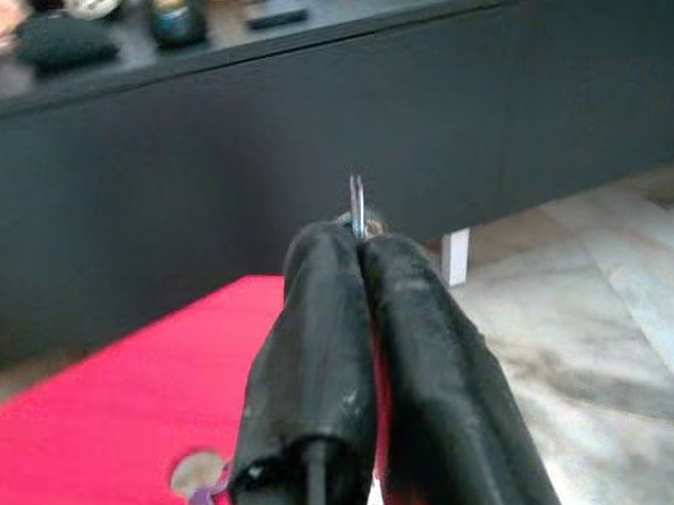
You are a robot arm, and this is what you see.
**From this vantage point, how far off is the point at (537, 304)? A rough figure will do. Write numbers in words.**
Eighty-nine centimetres.

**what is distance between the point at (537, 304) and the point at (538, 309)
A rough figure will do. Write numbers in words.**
One centimetre.

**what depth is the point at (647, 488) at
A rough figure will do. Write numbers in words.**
Sixty-two centimetres.

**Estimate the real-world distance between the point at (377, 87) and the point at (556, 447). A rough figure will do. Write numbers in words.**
Fifty-eight centimetres.

